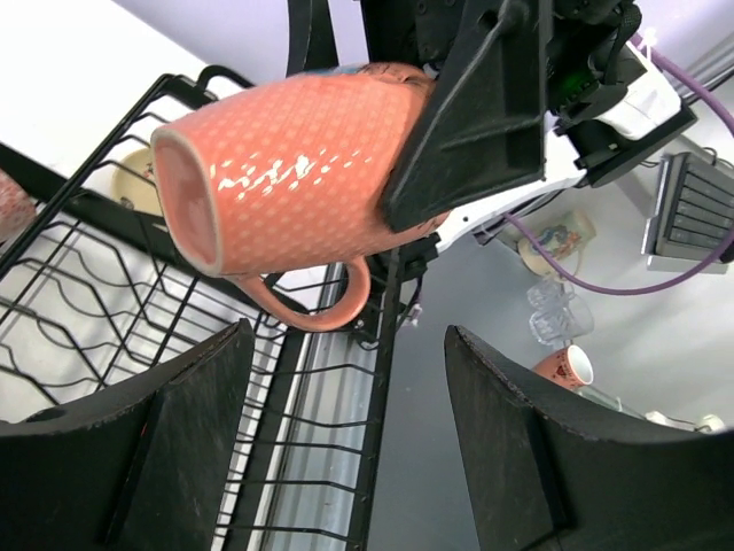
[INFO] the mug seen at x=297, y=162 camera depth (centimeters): 14.1
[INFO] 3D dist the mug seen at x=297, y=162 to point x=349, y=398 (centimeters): 45.4
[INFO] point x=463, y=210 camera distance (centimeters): 53.0
